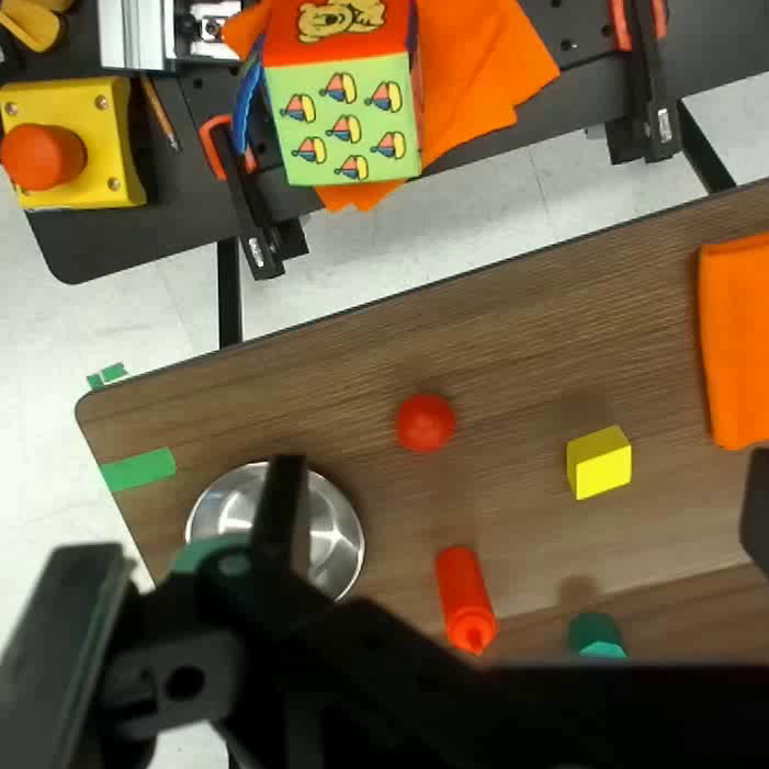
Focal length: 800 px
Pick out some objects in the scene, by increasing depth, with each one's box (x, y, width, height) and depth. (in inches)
1. green block: [265, 52, 156, 133], 17.2 in
2. black orange clamp: [199, 114, 109, 166], 21.6 in
3. yellow cube: [566, 426, 66, 74], 22.3 in
4. orange bottle: [436, 545, 62, 110], 22.6 in
5. red ball: [396, 394, 60, 59], 22.7 in
6. green block: [100, 448, 77, 45], 25.0 in
7. metal bowl: [185, 462, 180, 138], 25.4 in
8. green block: [568, 611, 59, 48], 25.7 in

